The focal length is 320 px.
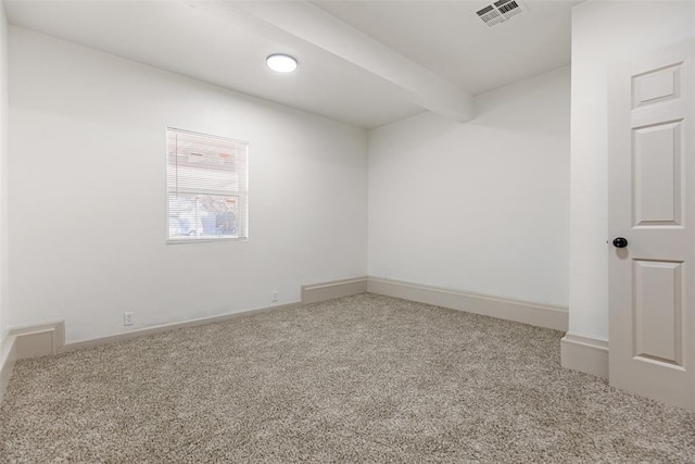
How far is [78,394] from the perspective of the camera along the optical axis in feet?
6.81

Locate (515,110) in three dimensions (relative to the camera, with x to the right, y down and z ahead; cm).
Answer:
(198, -143, 378)

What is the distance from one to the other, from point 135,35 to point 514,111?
396cm

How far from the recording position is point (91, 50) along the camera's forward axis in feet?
9.78

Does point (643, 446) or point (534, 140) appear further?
point (534, 140)

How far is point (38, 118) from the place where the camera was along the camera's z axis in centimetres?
275

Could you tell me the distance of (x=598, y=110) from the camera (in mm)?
2348

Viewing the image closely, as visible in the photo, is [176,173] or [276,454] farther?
[176,173]

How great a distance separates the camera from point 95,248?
9.85 ft

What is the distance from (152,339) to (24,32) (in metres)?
2.87

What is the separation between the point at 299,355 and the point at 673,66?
325cm

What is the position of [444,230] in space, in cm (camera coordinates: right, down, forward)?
(136, -2, 448)

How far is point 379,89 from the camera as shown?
3.88 m

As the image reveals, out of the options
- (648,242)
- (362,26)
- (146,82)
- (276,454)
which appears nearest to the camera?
(276,454)

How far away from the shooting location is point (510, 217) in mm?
3832

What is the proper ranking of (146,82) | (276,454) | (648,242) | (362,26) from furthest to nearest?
(146,82)
(362,26)
(648,242)
(276,454)

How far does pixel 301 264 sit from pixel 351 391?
8.62ft

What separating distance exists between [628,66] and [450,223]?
100 inches

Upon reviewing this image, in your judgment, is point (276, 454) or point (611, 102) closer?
point (276, 454)

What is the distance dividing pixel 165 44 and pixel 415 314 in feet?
12.7

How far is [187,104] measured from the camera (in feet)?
11.6

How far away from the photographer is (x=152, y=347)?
2.92 metres

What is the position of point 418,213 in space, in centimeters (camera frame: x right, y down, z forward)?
(106, -28, 478)
